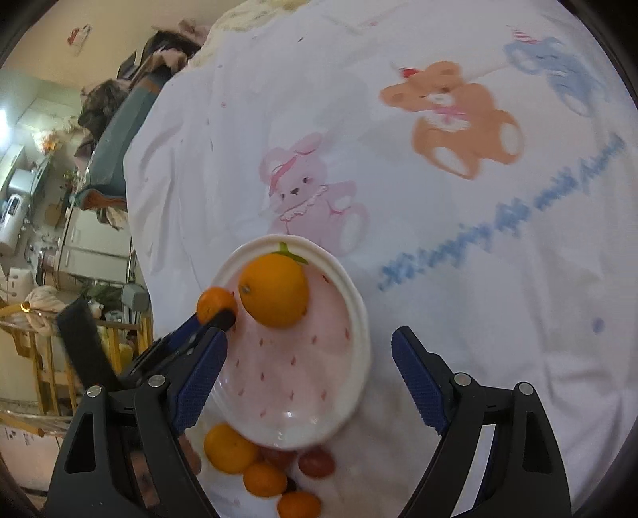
| relative depth pixel (253, 323) wrt pixel (348, 277) (cm) | 7.5 |
| farther of pixel (365, 288) and pixel (156, 397) | pixel (365, 288) |
| depth of pixel (292, 196) (cm) | 23.5 |
